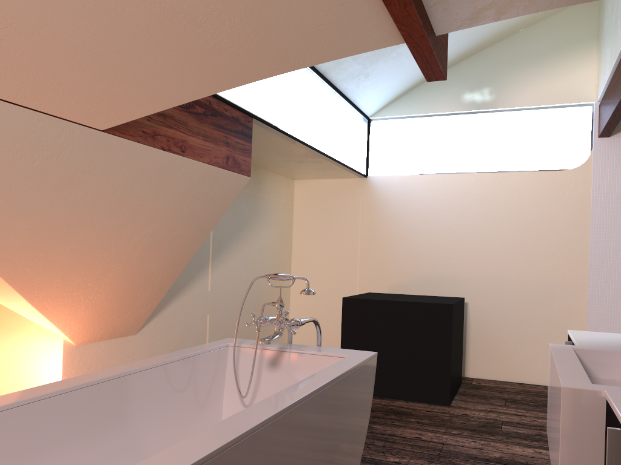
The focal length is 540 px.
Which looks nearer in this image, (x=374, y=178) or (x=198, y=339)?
(x=198, y=339)

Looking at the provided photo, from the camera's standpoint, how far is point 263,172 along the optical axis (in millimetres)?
5070

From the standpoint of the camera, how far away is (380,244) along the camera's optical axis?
5.36 metres

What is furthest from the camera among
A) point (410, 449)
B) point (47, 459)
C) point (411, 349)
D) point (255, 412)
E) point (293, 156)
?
point (293, 156)

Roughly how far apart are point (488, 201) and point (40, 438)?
430 cm

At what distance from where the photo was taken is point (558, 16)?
192 inches

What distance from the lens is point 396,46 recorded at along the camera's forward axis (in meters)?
4.39

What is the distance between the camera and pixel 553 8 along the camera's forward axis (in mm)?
2636

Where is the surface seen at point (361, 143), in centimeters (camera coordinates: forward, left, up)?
(540, -52, 112)

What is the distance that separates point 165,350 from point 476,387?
8.70 ft

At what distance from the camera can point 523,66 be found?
4952 mm

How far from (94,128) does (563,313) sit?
165 inches

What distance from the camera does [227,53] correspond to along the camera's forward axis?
6.49ft

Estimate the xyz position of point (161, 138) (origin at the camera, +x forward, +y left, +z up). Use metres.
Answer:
(2.41, 0.67, 0.52)

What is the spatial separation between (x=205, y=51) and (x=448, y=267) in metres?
3.72

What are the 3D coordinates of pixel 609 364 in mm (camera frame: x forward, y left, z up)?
(1549, -861, -318)

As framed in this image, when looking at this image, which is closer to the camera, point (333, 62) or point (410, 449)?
point (410, 449)

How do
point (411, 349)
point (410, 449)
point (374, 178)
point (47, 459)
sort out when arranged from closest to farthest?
1. point (47, 459)
2. point (410, 449)
3. point (411, 349)
4. point (374, 178)

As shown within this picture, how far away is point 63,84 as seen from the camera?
68.5 inches

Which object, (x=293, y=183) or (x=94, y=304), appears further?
(x=293, y=183)

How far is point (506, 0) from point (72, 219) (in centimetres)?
213

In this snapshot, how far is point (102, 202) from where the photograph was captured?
7.70 feet

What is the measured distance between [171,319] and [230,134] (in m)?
1.53
